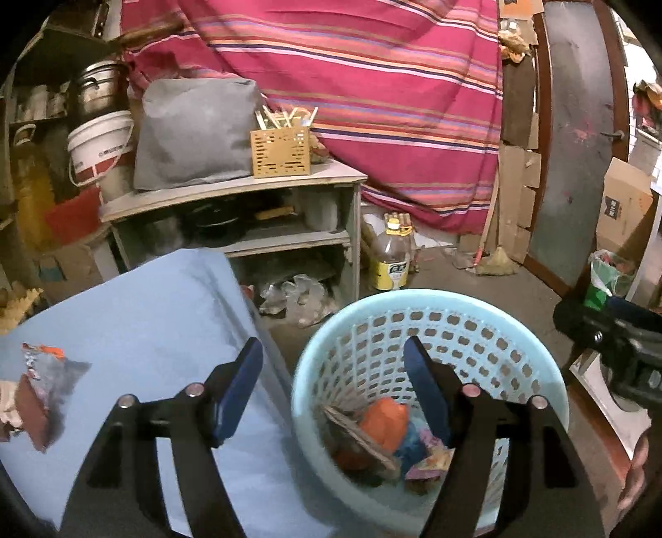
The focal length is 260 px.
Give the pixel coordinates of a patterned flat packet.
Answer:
(360, 439)

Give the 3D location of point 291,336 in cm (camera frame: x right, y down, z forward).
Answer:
(-14.5, 23.1, 89.3)

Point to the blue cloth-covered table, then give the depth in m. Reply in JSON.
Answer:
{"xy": [137, 331], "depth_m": 0.239}

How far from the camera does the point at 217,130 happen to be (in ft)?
1.848

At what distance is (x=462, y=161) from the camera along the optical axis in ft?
3.478

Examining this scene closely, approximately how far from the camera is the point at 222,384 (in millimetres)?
76

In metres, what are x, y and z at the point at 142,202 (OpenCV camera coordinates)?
(-0.537, -0.198, 0.560)

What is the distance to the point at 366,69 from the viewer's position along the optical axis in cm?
76.5

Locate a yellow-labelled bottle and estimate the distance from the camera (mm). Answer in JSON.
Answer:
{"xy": [391, 259], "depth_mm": 998}

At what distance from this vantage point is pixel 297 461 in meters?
0.140

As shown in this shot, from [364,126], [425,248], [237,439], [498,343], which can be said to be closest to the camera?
[237,439]

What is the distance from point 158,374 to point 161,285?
0.170 m

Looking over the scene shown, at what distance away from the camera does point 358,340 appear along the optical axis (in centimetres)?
27.1

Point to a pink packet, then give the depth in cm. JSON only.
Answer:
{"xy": [432, 457], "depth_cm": 24.8}

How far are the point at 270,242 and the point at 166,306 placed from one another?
0.486 meters

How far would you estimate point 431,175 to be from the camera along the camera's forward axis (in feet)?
3.499

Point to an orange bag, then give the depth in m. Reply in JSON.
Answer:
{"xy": [385, 420], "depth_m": 0.292}

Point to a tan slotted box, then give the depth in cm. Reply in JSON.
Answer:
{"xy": [280, 151], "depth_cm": 59.1}

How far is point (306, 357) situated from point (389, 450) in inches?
6.87

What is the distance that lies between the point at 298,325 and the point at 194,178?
0.616 metres

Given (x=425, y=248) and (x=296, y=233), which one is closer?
(x=296, y=233)

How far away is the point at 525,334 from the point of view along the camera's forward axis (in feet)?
0.686

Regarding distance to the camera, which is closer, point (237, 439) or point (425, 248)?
point (237, 439)
